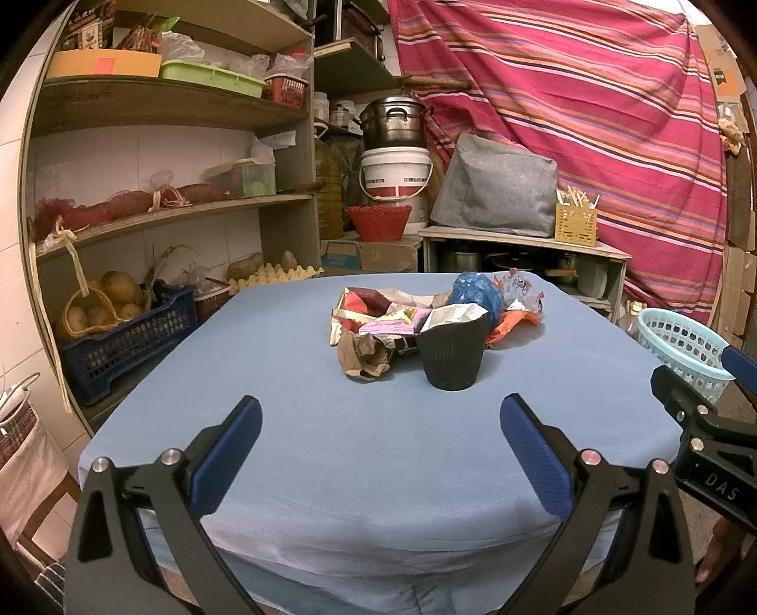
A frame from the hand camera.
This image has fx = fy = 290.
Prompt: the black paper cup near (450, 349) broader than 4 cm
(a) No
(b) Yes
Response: (b) Yes

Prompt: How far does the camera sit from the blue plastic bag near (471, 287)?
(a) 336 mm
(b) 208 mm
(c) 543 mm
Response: (a) 336 mm

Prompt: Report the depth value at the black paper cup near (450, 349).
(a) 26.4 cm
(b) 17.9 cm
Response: (a) 26.4 cm

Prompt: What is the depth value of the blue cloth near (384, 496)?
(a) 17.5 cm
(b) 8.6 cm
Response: (a) 17.5 cm

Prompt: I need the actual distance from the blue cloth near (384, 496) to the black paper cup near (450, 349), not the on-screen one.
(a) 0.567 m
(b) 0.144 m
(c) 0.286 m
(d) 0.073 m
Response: (b) 0.144 m

